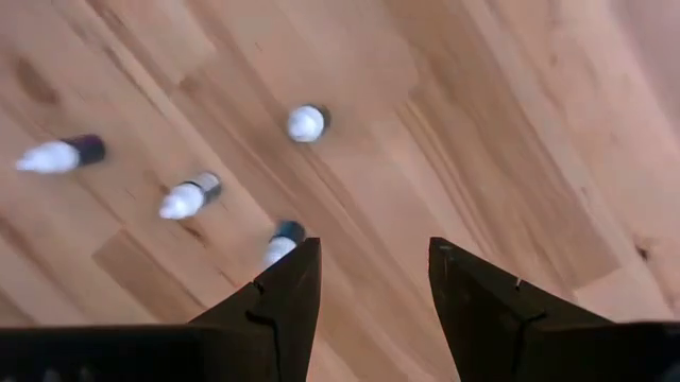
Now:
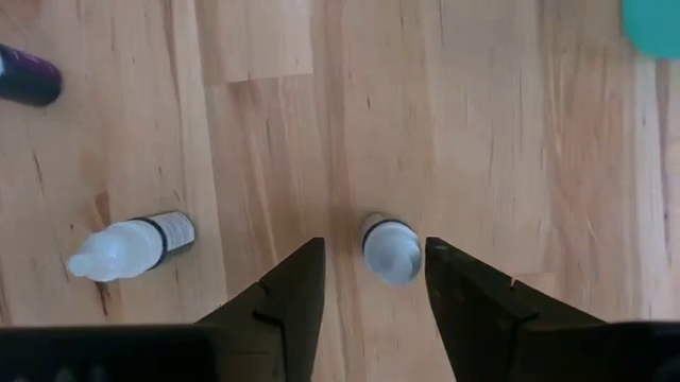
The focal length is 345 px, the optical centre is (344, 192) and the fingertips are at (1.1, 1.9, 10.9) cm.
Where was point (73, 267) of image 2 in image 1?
[163, 215]
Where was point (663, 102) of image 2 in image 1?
out of view
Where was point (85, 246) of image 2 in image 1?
[163, 203]
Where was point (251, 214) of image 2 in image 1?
[239, 150]
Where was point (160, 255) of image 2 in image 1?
[204, 196]
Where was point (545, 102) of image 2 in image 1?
out of view
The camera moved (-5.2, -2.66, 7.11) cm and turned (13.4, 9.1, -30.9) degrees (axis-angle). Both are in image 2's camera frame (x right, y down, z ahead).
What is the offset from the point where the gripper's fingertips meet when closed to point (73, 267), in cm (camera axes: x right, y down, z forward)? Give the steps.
Same point in image 1: (163, 215)
Lens distortion: small
Without the rotation = (163, 215) rotated by (-13.4, -9.1, 30.9) degrees = (80, 176)
Shift in y = 176 - 267 = -91 px
Pixels from centre = 176 - 192 = -16 px
Depth = (focal length * move down - pixels from centre * move ahead) / shift = (345 * (-2.66) - (-16) * 7.11) / (-91) = (-917.7 - (-113.76)) / (-91) = -803.94 / (-91) = 8.8 cm
Right of the camera = (x - centre x) * depth / focal length = (73 - 344) * 8.8 / 345 = -6.9 cm
Down from the camera = (y - centre y) * depth / focal length = (267 - 192) * 8.8 / 345 = 1.9 cm
Offset = (right, down, depth) - fingertips = (-6.9, 1.9, 8.8) - (1.1, 1.9, 10.9) = (-8.0, 0.0, -2.1) cm
If I closed now, would that point be between the fingertips? no
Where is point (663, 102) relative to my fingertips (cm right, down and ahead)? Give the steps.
Same point in image 1: out of view, so can't triangulate
Depth by eye ≈ 13.4 cm
Right of the camera ≈ 12.6 cm
Down from the camera ≈ -3.5 cm
Offset = (right, down, depth) - fingertips = (12.6, -3.5, 13.4) - (1.1, 1.9, 10.9) = (11.5, -5.4, 2.5) cm
If I closed now, would that point be between the fingertips? no
